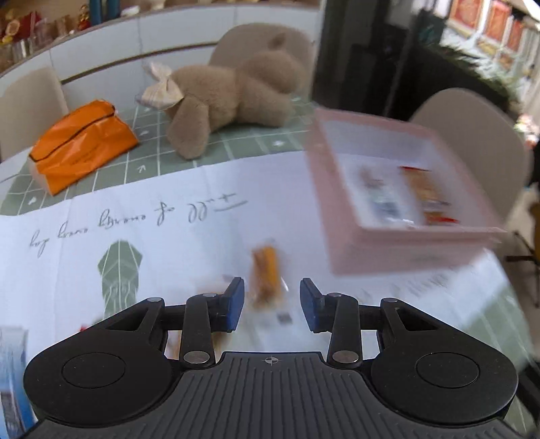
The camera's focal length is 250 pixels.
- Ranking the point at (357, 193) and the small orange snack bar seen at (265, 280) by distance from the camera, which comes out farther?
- the point at (357, 193)
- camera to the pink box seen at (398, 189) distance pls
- 29.8 cm
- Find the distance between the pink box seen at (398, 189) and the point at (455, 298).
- 15.6 cm
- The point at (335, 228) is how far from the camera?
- 21.8 cm
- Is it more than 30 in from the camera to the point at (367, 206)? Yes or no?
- no
